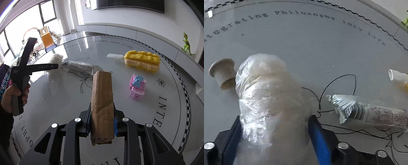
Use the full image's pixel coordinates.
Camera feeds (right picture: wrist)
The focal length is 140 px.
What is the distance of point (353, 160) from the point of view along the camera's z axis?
2.60 inches

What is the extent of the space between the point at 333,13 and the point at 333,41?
151 mm

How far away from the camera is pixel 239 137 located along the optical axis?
85mm

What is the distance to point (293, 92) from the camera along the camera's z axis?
0.348ft

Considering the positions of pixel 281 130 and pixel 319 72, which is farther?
pixel 319 72

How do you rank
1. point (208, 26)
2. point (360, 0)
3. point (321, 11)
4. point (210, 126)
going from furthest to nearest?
point (360, 0), point (321, 11), point (208, 26), point (210, 126)

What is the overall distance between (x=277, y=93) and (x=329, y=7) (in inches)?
14.83

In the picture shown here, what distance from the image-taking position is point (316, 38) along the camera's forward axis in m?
0.242

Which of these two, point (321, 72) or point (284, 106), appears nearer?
point (284, 106)

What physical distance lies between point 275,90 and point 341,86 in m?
0.111

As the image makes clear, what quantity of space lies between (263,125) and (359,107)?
0.095 m

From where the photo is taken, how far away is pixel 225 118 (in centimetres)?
11.8

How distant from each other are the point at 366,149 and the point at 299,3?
0.369m

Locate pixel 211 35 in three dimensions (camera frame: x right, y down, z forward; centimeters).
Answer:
(-15.7, -8.5, 18.6)

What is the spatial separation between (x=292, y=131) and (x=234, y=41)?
0.172m

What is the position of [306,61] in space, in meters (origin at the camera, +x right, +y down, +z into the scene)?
(0.001, -0.030, 0.197)

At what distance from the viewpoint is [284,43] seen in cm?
21.2

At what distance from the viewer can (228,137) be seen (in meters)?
0.074

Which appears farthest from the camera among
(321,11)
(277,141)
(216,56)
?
(321,11)

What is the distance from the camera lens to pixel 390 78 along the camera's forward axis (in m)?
0.216

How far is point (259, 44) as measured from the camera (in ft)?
0.641

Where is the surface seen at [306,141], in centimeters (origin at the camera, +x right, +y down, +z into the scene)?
(0.1, 4.6, 10.2)

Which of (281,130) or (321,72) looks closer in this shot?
(281,130)
